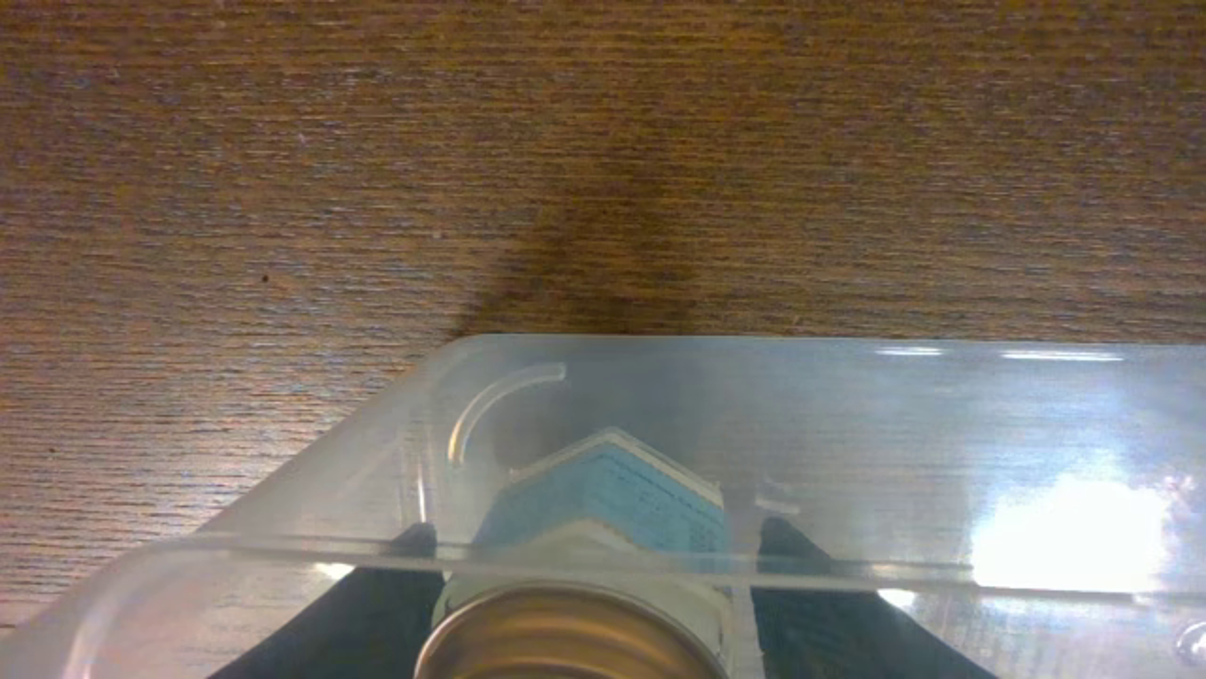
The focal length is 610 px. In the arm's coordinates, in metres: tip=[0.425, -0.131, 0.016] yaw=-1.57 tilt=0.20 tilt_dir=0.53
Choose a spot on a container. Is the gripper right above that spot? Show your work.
Container: at (961, 478)
Spot straight below the gripper: (612, 481)
Error right in the image ≈ 0.064 m
Error up in the image ≈ 0.005 m
Image right, in the arm's axes = (cos(yaw), sin(yaw)) = (cos(-1.57), sin(-1.57)) = (0.001, -1.000)
Image up, in the arm's axes = (-sin(yaw), cos(yaw)) = (1.000, 0.001)
Move = error right · image right + error up · image up = 0.064 · (0.001, -1.000) + 0.005 · (1.000, 0.001) = (0.005, -0.064) m
Goal = tip + move = (0.425, -0.131) + (0.005, -0.064) = (0.430, -0.195) m
Distance to move = √(0.005² + (-0.064)²) = 0.064 m
Lined up (within 0.02 m)? 0.064 ≥ 0.02, so no
